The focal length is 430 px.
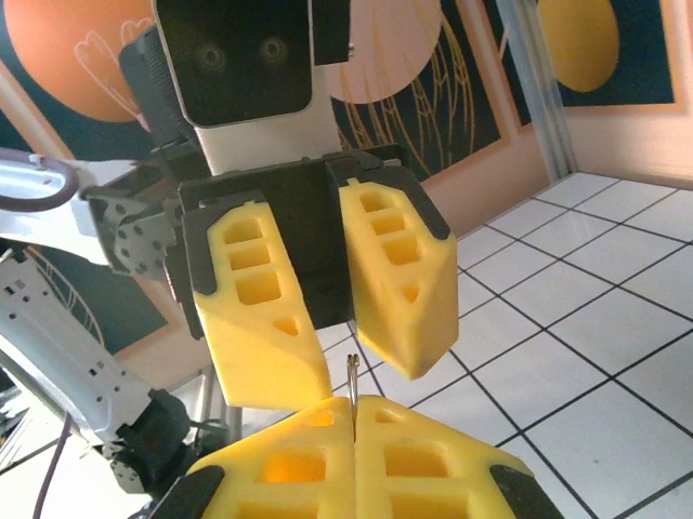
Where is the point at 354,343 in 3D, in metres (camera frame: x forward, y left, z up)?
(0.646, -0.013, -0.120)

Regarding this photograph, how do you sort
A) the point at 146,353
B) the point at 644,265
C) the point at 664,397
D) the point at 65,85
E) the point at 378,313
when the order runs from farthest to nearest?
the point at 146,353 > the point at 65,85 > the point at 644,265 > the point at 664,397 > the point at 378,313

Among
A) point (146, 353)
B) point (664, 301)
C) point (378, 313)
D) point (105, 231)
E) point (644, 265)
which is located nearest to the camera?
point (378, 313)

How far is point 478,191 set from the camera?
816mm

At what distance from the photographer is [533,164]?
0.822 metres

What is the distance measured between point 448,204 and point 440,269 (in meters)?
0.730

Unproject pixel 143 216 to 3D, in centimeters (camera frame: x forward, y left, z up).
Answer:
(24.1, 11.5, 2.7)

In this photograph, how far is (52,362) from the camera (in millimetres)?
401

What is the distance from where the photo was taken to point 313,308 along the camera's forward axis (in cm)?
17.2

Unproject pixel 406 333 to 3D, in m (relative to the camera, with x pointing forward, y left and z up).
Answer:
(0.100, -0.014, -0.016)

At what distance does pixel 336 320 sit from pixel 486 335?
1.303 ft

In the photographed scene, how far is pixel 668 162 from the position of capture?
0.619m

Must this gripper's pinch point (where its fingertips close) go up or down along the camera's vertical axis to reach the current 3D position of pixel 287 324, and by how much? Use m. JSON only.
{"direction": "up", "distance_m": 0.020}

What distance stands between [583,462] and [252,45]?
1.267 feet

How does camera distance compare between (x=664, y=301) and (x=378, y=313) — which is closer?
(x=378, y=313)

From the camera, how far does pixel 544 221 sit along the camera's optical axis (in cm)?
69.0

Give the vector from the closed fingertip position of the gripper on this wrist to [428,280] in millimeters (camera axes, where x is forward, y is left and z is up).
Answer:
(14, -18, 30)

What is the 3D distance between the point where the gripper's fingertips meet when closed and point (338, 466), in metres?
0.030

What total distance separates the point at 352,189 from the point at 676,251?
0.527 meters

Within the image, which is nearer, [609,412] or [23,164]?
[23,164]

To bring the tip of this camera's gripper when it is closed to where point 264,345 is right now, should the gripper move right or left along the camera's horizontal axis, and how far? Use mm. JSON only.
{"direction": "left", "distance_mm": 20}

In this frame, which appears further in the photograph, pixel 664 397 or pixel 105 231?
pixel 664 397

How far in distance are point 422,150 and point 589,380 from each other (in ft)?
1.610

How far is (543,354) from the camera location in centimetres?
46.1

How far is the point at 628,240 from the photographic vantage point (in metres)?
0.551

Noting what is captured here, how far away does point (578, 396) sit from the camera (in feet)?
1.311

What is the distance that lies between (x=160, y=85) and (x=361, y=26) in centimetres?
57.7
